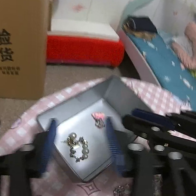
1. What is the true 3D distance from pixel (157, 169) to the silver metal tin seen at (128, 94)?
153 millimetres
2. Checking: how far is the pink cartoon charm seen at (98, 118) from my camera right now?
237 millimetres
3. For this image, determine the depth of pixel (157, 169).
73 millimetres
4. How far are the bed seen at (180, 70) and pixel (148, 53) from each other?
388 millimetres
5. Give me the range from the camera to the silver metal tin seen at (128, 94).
217 millimetres
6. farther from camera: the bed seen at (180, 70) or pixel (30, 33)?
The bed seen at (180, 70)
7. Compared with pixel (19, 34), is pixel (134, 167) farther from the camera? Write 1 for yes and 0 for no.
0
